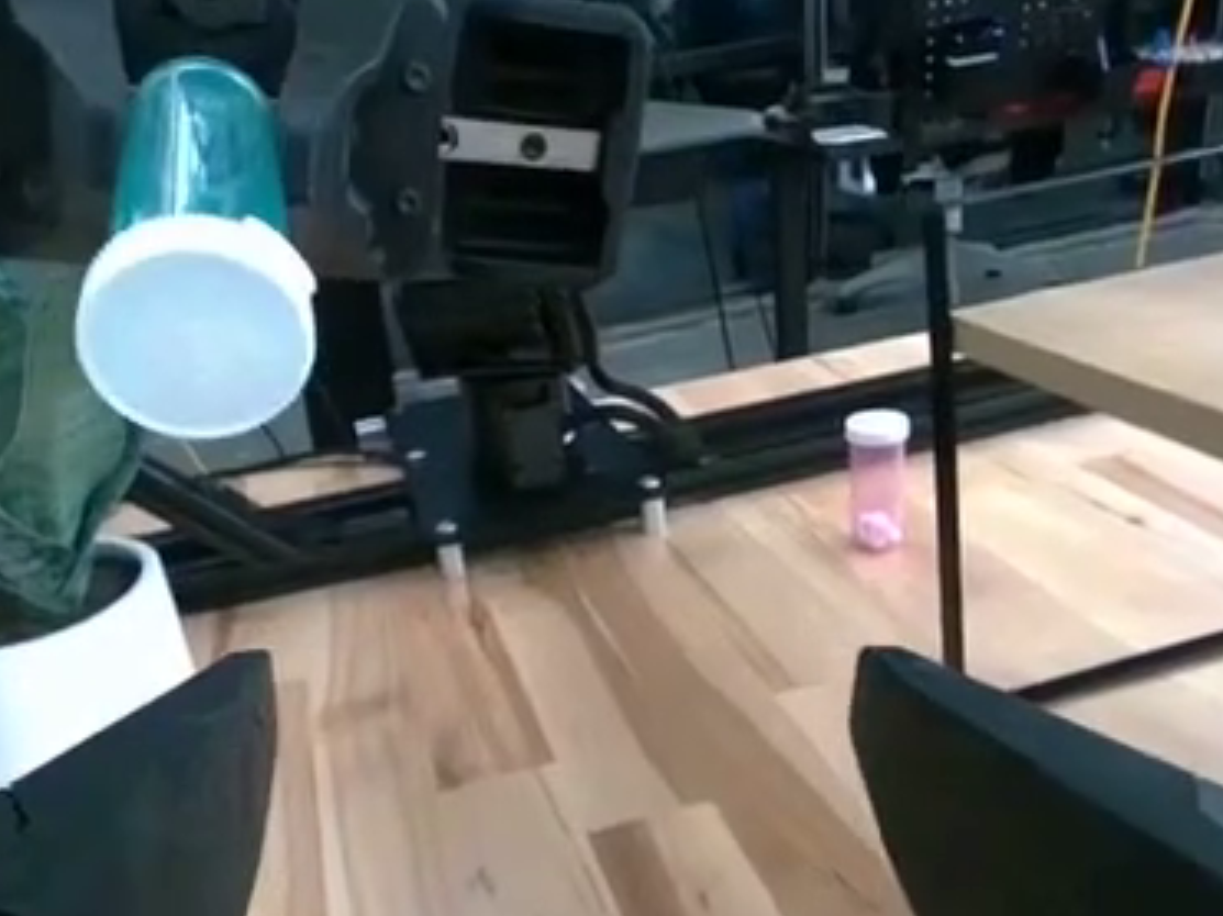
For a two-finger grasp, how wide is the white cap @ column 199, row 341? 2.6 centimeters
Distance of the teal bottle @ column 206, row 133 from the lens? 13.7 centimeters
